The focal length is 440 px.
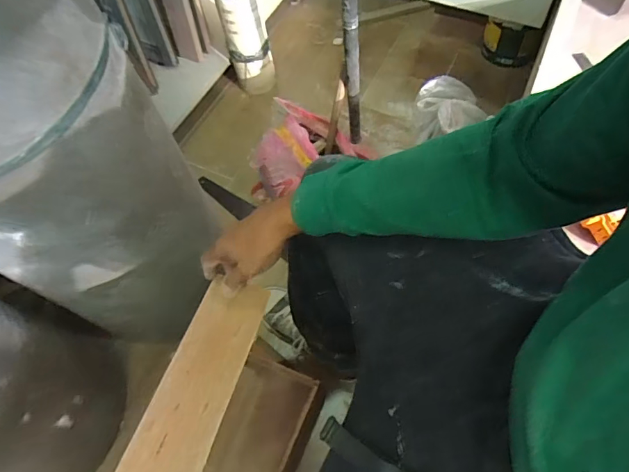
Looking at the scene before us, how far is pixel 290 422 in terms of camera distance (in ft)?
2.98

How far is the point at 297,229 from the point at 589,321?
32.0 centimetres

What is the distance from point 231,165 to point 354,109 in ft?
1.38

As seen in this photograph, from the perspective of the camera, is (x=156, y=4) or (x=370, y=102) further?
(x=370, y=102)

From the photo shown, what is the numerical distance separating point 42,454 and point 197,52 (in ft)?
3.42

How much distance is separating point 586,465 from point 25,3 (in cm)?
59.3

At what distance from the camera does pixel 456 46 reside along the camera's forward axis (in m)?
1.42

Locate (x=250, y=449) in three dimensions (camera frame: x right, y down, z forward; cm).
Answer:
(-12.3, 42.7, 90.0)

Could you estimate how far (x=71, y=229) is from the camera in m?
0.59

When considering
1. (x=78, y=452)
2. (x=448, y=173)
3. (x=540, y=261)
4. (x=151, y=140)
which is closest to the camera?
(x=448, y=173)

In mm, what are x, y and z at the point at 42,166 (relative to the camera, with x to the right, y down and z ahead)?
(-293, -76, 506)

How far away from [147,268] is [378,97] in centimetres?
87.2

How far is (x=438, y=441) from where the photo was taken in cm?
43.0

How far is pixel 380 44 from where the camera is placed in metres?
1.44

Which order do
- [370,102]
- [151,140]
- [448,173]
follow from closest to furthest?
[448,173] → [151,140] → [370,102]

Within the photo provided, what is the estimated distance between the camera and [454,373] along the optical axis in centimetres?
44.7

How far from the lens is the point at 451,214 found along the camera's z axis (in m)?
0.44

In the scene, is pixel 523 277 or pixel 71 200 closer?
pixel 523 277

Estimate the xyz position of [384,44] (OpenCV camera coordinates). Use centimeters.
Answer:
(23.9, -63.8, 143.2)

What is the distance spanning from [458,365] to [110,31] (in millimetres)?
569

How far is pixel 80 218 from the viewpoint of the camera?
583 mm

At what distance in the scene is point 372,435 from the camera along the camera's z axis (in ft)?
1.41

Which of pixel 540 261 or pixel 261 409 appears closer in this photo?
pixel 540 261
